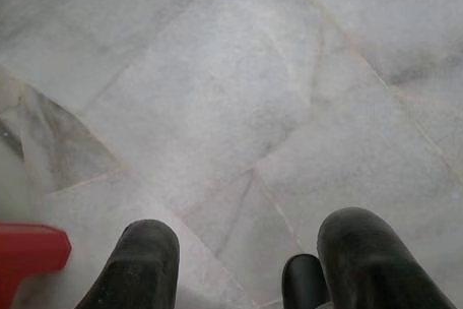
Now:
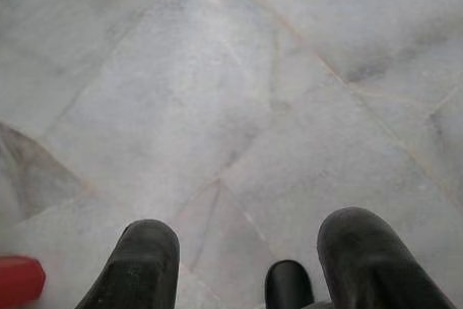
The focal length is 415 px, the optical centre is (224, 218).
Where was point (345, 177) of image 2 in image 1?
[379, 178]
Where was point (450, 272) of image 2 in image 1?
out of view
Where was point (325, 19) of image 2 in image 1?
[372, 20]
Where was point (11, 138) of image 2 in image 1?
[50, 110]
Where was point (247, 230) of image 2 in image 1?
[276, 221]
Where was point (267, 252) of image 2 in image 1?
[294, 245]
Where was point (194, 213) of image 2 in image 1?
[224, 200]
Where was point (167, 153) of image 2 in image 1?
[203, 139]
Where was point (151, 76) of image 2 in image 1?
[195, 61]
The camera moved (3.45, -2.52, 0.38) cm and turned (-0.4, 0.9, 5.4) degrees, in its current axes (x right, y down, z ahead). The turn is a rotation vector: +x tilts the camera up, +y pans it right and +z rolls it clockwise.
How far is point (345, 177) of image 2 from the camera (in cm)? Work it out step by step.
In image 1: (379, 178)
Lens distortion: small
Without the rotation = (379, 178) rotated by (0.4, -0.9, -5.4) degrees = (367, 161)
Parallax in x = 367 - 345 = 22 px
Pixels from centre = 367 - 224 = 143 px
Depth = (focal length · move right - pixels from centre · move ahead) / parallax = (415 · 3.45 - 143 · 0.38) / 22 = (1431.75 - 54.34) / 22 = 1377.41 / 22 = 62.6 cm
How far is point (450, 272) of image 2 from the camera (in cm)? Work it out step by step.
In image 1: out of view, so can't triangulate
Depth by eye ≈ 61.1 cm
